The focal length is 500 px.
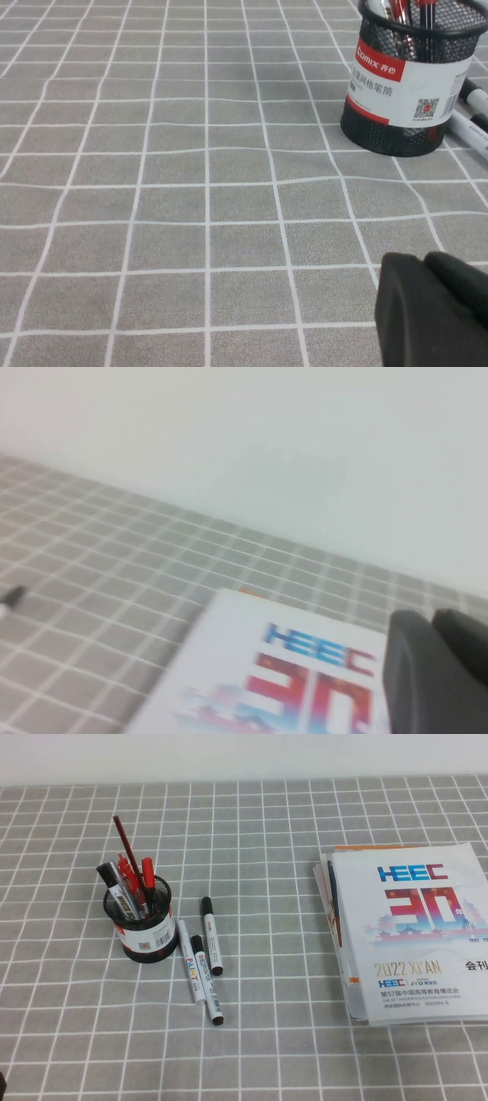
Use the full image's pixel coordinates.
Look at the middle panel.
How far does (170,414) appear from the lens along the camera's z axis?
0.698m

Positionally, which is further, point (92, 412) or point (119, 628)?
point (92, 412)

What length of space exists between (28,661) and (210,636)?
15.5 cm

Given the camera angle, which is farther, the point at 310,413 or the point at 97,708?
the point at 310,413

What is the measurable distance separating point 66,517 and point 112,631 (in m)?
0.249

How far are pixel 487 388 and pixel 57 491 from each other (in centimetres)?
57.2

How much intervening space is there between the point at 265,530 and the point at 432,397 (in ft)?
0.898

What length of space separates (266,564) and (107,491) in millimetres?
288

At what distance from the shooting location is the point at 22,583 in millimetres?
520

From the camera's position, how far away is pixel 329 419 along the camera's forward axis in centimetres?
62.9

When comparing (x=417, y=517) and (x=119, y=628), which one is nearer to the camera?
(x=119, y=628)

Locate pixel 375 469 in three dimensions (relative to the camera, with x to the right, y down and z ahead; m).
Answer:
(0.164, -0.102, 0.638)

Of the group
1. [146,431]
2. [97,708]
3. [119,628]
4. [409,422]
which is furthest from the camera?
[146,431]

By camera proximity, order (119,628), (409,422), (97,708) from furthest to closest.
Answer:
(409,422), (119,628), (97,708)

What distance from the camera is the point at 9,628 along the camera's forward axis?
455 millimetres

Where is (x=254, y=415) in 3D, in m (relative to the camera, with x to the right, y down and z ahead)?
(0.013, -0.176, 0.660)

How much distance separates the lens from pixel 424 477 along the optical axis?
62.2 centimetres

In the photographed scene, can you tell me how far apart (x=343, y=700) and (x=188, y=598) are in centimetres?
23.1

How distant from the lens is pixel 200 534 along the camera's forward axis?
70.4 centimetres

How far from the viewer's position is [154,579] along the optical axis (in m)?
0.578

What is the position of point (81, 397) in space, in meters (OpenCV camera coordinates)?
(-0.236, -0.221, 0.734)

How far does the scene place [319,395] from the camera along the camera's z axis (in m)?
0.622

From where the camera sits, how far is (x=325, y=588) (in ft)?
2.056
